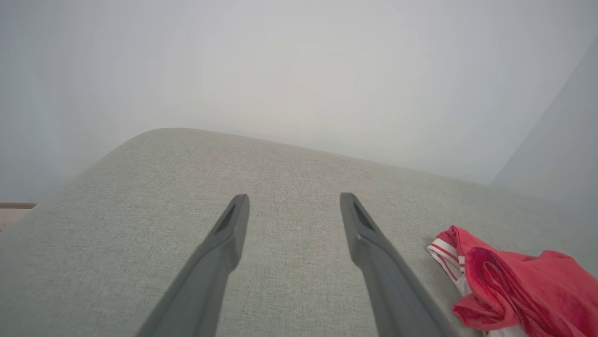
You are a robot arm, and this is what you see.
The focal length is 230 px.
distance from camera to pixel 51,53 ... 52 centimeters
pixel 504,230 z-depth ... 34 centimeters
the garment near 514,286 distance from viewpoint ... 20 centimeters
